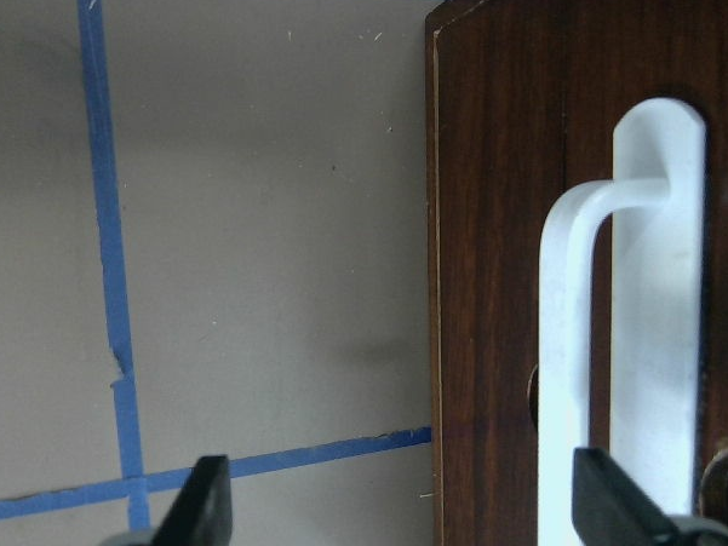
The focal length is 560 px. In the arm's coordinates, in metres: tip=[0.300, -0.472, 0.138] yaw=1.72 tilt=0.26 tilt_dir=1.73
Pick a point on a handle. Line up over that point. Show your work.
Handle: at (626, 329)
Going straight down, the gripper lands at: (309, 344)
Offset right in the image ≈ 0.063 m
Offset up in the image ≈ 0.037 m
Image right, in the arm's axes = (cos(yaw), sin(yaw)) = (cos(1.72), sin(1.72)) = (-0.149, 0.989)
Image up, in the arm's axes = (-sin(yaw), cos(yaw)) = (-0.989, -0.149)
Move = offset right × image right + offset up × image up = 0.063 × (-0.149, 0.989) + 0.037 × (-0.989, -0.149) = (-0.046, 0.057) m
Target = tip + move = (0.300, -0.472) + (-0.046, 0.057) = (0.254, -0.415) m
Distance to move = √((-0.046)² + 0.057²) = 0.073 m
Lined up before moving (within 0.02 m)? 0.073 ≥ 0.02, so no
